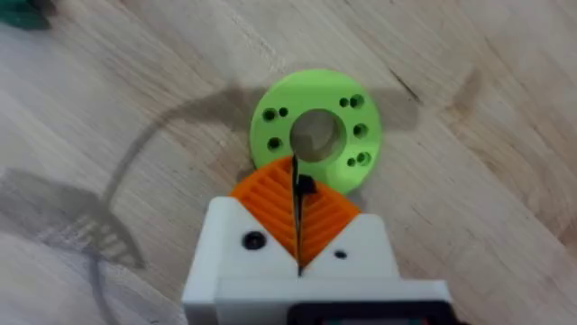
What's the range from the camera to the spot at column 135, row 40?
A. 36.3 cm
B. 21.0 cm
B
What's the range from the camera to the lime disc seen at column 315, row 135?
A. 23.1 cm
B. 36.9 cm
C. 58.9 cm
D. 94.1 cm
A
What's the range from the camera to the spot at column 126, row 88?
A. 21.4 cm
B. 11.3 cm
A
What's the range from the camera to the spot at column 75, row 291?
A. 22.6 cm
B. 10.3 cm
A
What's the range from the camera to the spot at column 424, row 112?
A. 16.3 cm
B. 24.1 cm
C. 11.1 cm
B
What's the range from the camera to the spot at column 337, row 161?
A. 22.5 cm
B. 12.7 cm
A
